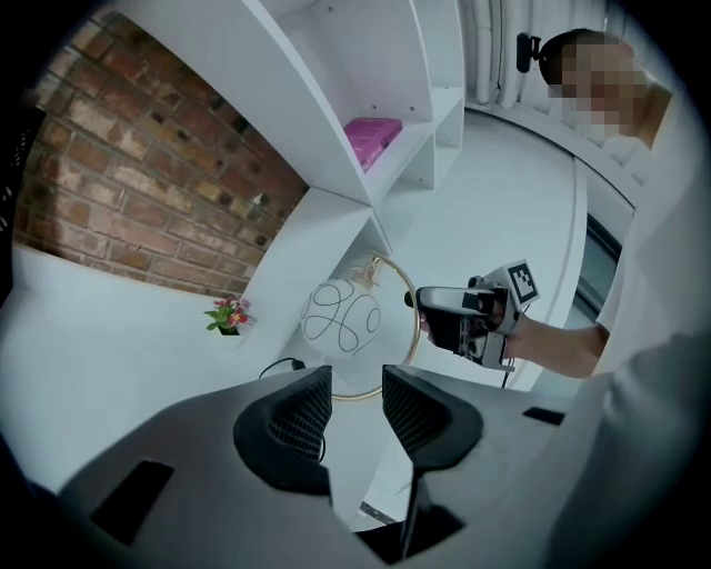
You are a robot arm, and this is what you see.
**Question:** Ranking the point at 510,336 and the point at 410,241 by distance from the camera, which comes out farther? Reply in plain English.
**Answer:** The point at 410,241 is farther.

**Question:** Ranking the point at 288,429 and the globe at 342,318 by distance from the camera, which comes out farther? Reply in plain English.
**Answer:** The globe at 342,318 is farther.

**Question:** Ranking the point at 471,308 and the point at 253,237 by distance from the camera, which comes out farther? Reply in plain English.
**Answer:** The point at 253,237 is farther.

**Question:** Ranking the point at 244,240 and the point at 291,353 by distance from the camera, which comes out farther? Reply in plain English.
**Answer:** The point at 291,353 is farther.

**Question:** What is the direct line distance between the point at 410,241 and the point at 288,429 in centimetres? Reply in plain English.
**Answer:** It comes to 83.1 cm.

**Question:** How far from the globe at 342,318 is the point at 510,336 in centimetres? Reply in plain English.
**Answer:** roughly 23.9 cm

